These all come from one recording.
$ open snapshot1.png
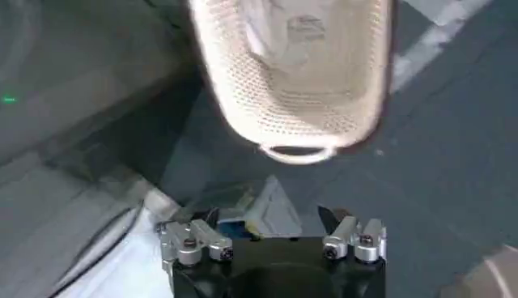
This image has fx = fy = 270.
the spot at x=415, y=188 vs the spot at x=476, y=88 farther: The spot at x=415, y=188.
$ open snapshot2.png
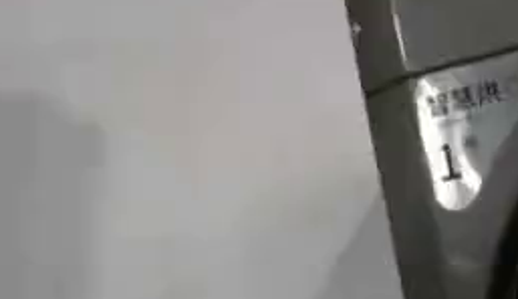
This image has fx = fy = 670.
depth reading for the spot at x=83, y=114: 156.4 cm.
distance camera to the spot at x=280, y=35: 145.6 cm.
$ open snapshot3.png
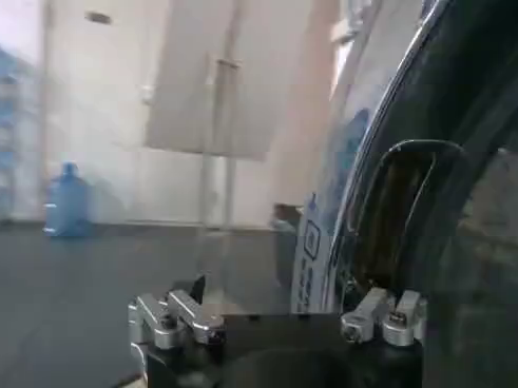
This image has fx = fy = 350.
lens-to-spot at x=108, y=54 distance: 279.6 cm.
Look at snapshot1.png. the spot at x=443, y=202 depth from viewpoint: 57.0 cm.
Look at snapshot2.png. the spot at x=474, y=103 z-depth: 53.8 cm.
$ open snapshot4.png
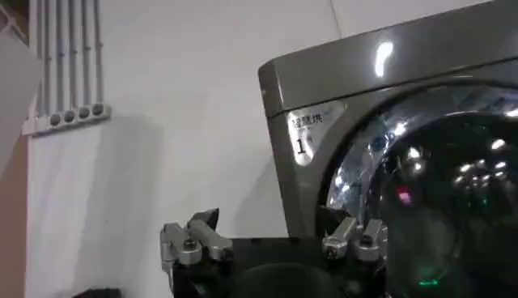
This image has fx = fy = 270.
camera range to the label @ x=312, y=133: 55.4 cm.
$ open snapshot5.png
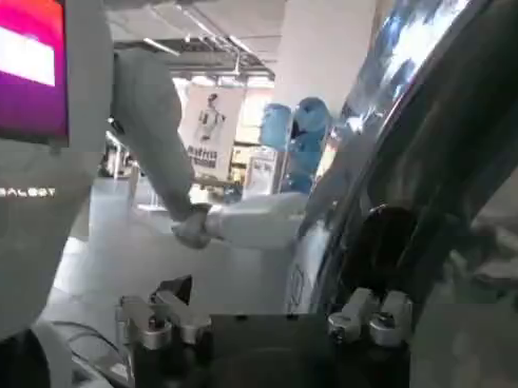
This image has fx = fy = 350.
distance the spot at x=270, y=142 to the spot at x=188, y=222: 254.9 cm.
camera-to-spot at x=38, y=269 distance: 35.5 cm.
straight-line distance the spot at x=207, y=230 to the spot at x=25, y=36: 42.3 cm.
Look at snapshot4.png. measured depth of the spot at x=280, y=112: 57.9 cm.
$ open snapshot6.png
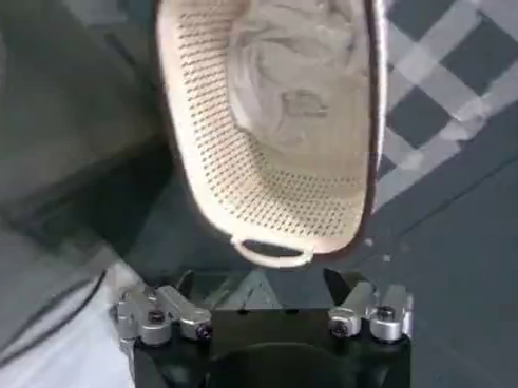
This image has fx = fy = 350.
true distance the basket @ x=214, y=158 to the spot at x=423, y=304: 43.7 cm.
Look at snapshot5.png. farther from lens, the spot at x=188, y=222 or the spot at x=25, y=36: The spot at x=188, y=222.
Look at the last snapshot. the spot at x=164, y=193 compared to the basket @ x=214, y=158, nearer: The basket @ x=214, y=158.
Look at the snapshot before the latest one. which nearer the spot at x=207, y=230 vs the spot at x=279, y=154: The spot at x=207, y=230.
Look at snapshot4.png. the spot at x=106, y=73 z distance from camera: 160.8 cm.
